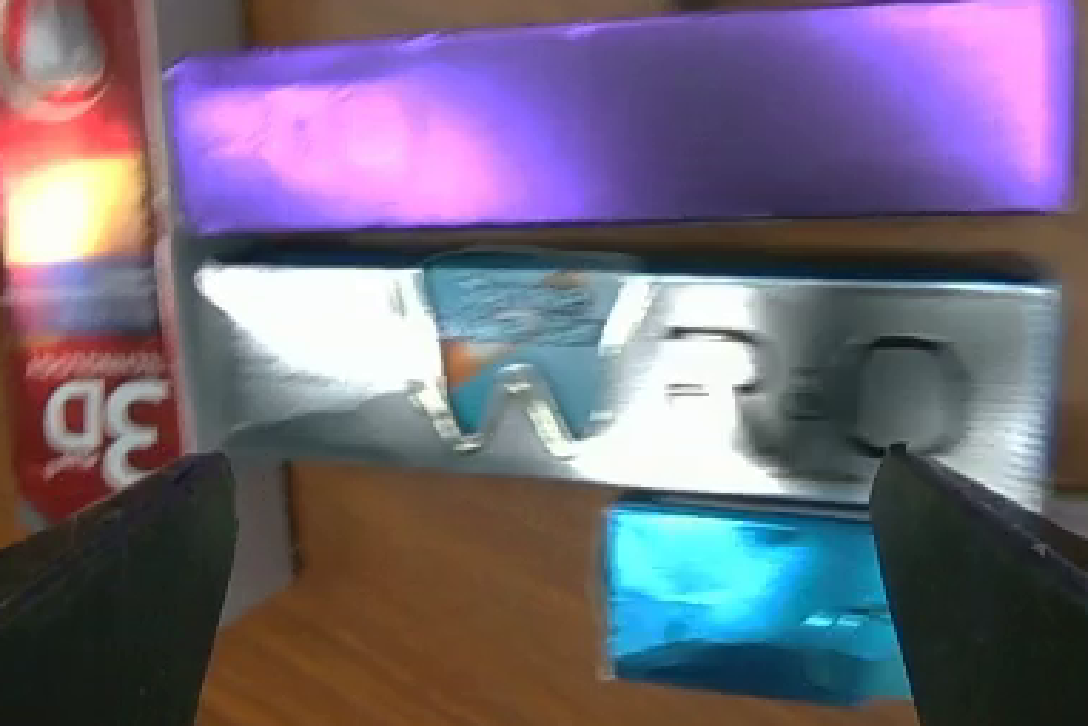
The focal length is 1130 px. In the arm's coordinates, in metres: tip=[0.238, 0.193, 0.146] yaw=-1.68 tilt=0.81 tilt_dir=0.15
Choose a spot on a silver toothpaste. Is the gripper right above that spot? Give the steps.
Silver toothpaste: at (608, 382)
Going straight down, the gripper lands at: (669, 379)
Error right in the image ≈ -0.013 m
Error up in the image ≈ 0.000 m
Image right, in the arm's axes = (cos(yaw), sin(yaw)) = (cos(-1.68), sin(-1.68)) = (-0.109, -0.994)
Image up, in the arm's axes = (-sin(yaw), cos(yaw)) = (0.994, -0.109)
Move = error right × image right + error up × image up = -0.013 × (-0.109, -0.994) + 0.000 × (0.994, -0.109) = (0.001, 0.013) m
New position = tip + move = (0.238, 0.193) + (0.001, 0.013) = (0.239, 0.206) m
Distance to move = √(0.001² + 0.013²) = 0.013 m
Lined up (within 0.02 m)? 0.013 < 0.02, so yes
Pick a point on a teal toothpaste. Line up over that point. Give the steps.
Teal toothpaste: at (756, 602)
Going straight down, the gripper lands at: (669, 379)
Error right in the image ≈ 0.020 m
Error up in the image ≈ -0.044 m
Image right, in the arm's axes = (cos(yaw), sin(yaw)) = (cos(-1.68), sin(-1.68)) = (-0.109, -0.994)
Image up, in the arm's axes = (-sin(yaw), cos(yaw)) = (0.994, -0.109)
Move = error right × image right + error up × image up = 0.020 × (-0.109, -0.994) + (-0.044) × (0.994, -0.109) = (-0.046, -0.015) m
New position = tip + move = (0.238, 0.193) + (-0.046, -0.015) = (0.192, 0.178) m
Distance to move = √((-0.046)² + (-0.015)²) = 0.048 m
Lined up already (within 0.02 m)? 0.048 ≥ 0.02, so no
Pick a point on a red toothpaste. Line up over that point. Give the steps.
Red toothpaste: at (72, 260)
Going straight down, the gripper lands at: (669, 379)
Error right in the image ≈ -0.146 m
Error up in the image ≈ 0.025 m
Image right, in the arm's axes = (cos(yaw), sin(yaw)) = (cos(-1.68), sin(-1.68)) = (-0.109, -0.994)
Image up, in the arm's axes = (-sin(yaw), cos(yaw)) = (0.994, -0.109)
Move = error right × image right + error up × image up = -0.146 × (-0.109, -0.994) + 0.025 × (0.994, -0.109) = (0.041, 0.142) m
New position = tip + move = (0.238, 0.193) + (0.041, 0.142) = (0.279, 0.335) m
Distance to move = √(0.041² + 0.142²) = 0.148 m
Lined up already (within 0.02 m)? 0.148 ≥ 0.02, so no
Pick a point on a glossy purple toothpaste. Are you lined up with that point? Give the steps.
Glossy purple toothpaste: at (608, 109)
Going straight down, the gripper lands at: (669, 379)
Error right in the image ≈ -0.010 m
Error up in the image ≈ 0.056 m
Image right, in the arm's axes = (cos(yaw), sin(yaw)) = (cos(-1.68), sin(-1.68)) = (-0.109, -0.994)
Image up, in the arm's axes = (-sin(yaw), cos(yaw)) = (0.994, -0.109)
Move = error right × image right + error up × image up = -0.010 × (-0.109, -0.994) + 0.056 × (0.994, -0.109) = (0.057, 0.004) m
New position = tip + move = (0.238, 0.193) + (0.057, 0.004) = (0.295, 0.197) m
Distance to move = √(0.057² + 0.004²) = 0.057 m
Lined up (within 0.02 m)? 0.057 ≥ 0.02, so no
